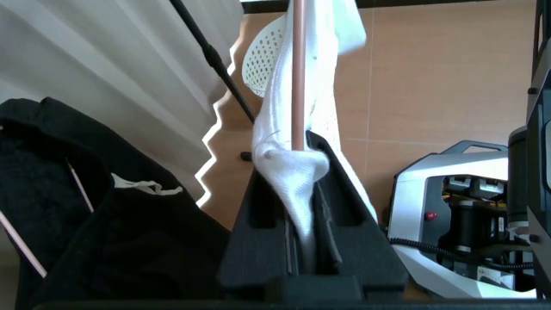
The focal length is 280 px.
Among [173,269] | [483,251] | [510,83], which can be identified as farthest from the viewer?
[510,83]

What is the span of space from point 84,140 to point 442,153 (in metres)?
1.087

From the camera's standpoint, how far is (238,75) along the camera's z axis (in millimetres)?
1604

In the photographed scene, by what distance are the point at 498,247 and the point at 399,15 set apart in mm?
1230

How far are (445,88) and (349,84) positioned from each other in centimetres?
44.7

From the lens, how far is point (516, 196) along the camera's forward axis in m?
0.451

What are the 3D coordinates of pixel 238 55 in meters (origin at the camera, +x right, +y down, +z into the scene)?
(-0.212, -0.595, 1.686)

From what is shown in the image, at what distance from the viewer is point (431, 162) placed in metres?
1.012

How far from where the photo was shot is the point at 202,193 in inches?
59.15

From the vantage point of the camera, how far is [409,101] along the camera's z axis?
52.99 inches

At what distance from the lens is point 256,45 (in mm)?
1366

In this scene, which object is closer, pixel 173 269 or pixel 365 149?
pixel 173 269

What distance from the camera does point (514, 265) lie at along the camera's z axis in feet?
2.931

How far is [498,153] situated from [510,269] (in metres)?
0.381

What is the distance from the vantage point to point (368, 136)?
1.356 meters

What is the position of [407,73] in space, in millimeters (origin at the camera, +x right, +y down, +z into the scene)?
(669, -403, 1393)

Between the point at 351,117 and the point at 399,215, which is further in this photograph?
the point at 351,117

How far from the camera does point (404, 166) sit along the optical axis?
125.7 cm

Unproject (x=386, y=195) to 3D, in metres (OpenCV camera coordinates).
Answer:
(0.500, 0.184, 1.240)

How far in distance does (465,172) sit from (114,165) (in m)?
1.072

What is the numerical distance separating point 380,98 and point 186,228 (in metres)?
1.200

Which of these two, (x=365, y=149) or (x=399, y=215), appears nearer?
(x=399, y=215)

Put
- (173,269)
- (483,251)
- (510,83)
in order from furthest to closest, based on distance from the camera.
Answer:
1. (510,83)
2. (483,251)
3. (173,269)
